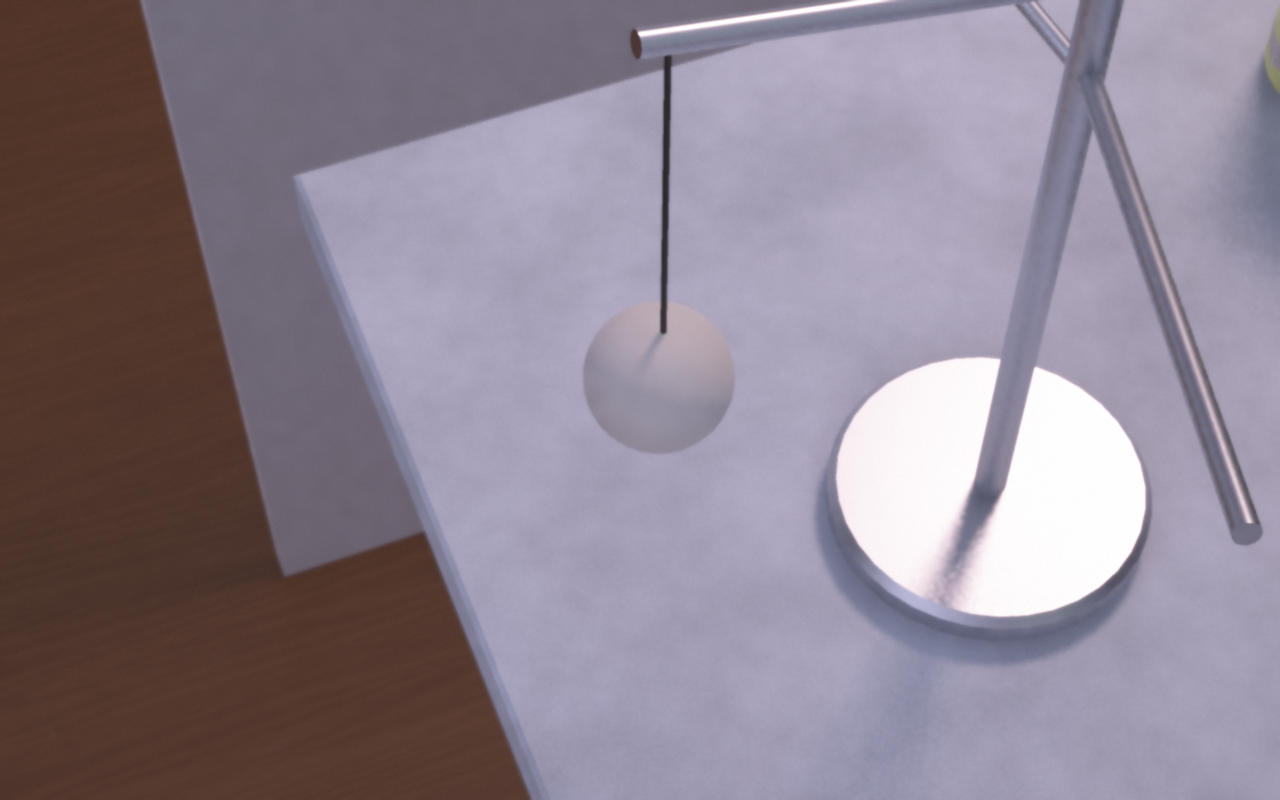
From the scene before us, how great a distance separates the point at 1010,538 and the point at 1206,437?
268 millimetres

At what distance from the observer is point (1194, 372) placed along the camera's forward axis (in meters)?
0.504

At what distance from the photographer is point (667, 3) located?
138.5 centimetres

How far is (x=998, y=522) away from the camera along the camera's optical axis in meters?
0.758

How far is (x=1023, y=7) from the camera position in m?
0.608

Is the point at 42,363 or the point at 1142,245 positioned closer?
the point at 1142,245

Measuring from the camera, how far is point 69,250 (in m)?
1.900

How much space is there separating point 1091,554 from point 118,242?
1.303 meters

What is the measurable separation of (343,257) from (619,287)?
0.333 feet

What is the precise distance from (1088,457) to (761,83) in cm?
21.0

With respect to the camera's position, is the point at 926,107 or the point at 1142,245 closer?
the point at 1142,245

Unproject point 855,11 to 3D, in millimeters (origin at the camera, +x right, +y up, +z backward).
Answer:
(51, 93, -549)

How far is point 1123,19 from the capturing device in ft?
2.980

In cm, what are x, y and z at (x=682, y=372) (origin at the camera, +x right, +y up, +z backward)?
(1.2, 0.7, -62.7)

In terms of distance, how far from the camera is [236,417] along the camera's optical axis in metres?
1.804

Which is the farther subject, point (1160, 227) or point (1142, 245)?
point (1160, 227)

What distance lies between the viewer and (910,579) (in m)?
0.746
